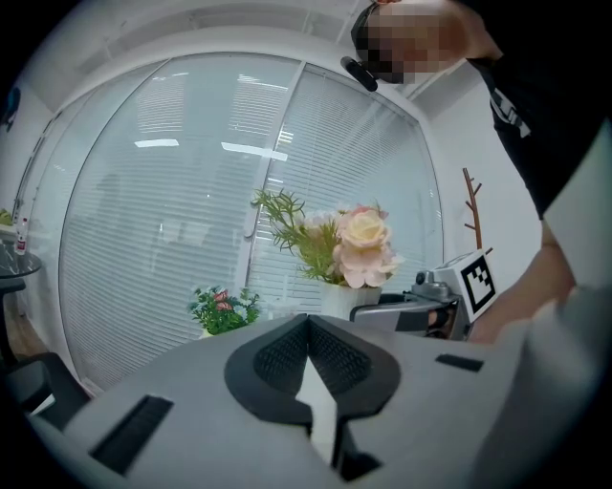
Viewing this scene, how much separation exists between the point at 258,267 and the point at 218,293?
0.506 feet

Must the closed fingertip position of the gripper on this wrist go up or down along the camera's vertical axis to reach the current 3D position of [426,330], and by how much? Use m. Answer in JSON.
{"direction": "down", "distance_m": 0.028}

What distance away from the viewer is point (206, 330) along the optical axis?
0.250 meters

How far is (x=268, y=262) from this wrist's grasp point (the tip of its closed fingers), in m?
0.354

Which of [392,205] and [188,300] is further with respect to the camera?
[392,205]

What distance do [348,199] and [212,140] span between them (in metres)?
0.573

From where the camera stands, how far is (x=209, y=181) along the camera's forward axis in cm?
40.3

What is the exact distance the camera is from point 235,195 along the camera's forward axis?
419 millimetres

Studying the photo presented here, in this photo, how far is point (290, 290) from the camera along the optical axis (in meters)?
0.450

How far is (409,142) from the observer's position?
30.15 inches

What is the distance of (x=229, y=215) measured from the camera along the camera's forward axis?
409 mm

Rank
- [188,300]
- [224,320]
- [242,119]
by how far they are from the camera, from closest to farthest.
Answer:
[224,320]
[188,300]
[242,119]

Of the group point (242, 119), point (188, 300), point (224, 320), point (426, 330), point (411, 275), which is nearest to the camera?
point (426, 330)

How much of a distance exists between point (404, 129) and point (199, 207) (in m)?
1.357

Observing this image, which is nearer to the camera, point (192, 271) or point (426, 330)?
point (426, 330)

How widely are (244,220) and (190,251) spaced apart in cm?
19.4

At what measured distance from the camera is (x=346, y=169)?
0.556 m

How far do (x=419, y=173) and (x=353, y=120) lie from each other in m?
0.524

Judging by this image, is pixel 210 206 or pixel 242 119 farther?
pixel 242 119

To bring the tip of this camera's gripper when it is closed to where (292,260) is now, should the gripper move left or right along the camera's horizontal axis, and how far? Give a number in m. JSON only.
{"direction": "left", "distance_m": 0.056}

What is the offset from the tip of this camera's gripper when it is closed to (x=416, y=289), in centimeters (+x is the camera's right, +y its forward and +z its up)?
(14.6, 6.0, -1.0)

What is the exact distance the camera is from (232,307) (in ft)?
0.914

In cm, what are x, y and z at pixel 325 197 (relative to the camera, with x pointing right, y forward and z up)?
(6.9, 51.5, 17.6)

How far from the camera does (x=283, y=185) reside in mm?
474

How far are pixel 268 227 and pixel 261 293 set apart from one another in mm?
209

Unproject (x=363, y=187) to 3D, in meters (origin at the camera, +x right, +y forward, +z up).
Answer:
(0.243, 0.569, 0.244)

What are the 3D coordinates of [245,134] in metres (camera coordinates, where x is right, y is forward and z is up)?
(-0.235, 0.447, 0.424)
